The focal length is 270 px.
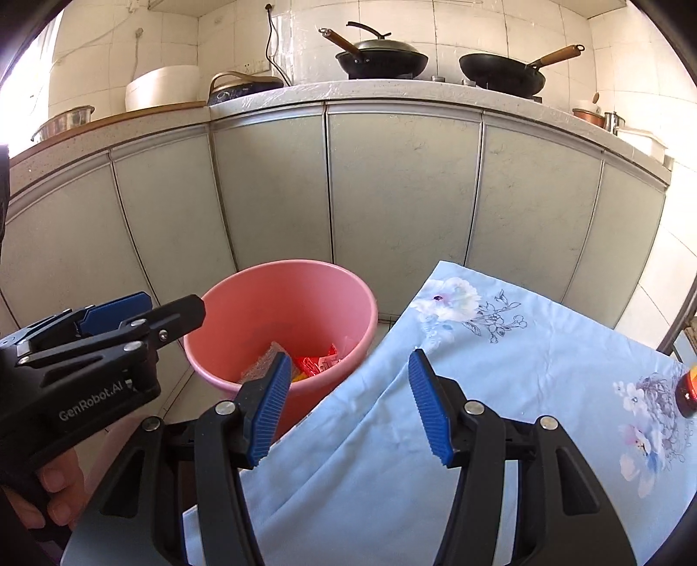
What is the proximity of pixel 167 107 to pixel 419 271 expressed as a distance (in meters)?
0.844

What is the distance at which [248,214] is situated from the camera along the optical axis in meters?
0.799

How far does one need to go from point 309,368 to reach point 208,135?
2.450ft

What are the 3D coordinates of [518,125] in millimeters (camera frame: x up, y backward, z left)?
(397, -472, -414)

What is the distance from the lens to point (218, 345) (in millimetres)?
322

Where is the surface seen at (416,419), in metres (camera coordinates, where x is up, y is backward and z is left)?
(-0.106, -0.191, -0.053)

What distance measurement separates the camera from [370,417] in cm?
19.1

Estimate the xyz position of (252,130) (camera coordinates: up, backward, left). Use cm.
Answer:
(44.6, -63.5, 27.6)

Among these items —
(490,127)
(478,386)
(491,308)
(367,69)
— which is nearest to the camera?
(478,386)

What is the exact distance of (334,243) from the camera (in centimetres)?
79.3

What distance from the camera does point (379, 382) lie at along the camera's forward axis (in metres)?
0.217

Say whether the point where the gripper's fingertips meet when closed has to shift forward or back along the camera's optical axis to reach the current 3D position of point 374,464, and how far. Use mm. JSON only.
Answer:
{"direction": "forward", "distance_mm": 32}

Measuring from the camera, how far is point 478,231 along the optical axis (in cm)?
66.5

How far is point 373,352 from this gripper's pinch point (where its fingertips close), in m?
0.121

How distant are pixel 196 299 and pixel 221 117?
30.08 inches

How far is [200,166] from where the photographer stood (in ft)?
2.136

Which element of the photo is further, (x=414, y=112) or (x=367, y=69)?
(x=367, y=69)

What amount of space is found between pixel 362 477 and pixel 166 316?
160 mm

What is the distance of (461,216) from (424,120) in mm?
269

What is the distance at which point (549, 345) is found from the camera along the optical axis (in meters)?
0.233

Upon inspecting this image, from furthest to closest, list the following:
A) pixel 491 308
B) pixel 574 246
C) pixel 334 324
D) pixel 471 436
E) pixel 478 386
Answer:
pixel 574 246 > pixel 334 324 > pixel 491 308 > pixel 478 386 > pixel 471 436

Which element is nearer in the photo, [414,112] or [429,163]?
[414,112]

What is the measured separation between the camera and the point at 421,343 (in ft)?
0.823

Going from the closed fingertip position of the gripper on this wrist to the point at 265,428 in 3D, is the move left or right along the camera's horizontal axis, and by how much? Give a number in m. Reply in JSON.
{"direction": "left", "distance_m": 0.029}

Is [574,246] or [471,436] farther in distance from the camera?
[574,246]

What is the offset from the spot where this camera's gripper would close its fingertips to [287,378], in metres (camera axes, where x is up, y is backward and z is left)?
(-0.003, 0.018, 0.028)

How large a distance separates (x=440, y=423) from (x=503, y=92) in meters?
0.955
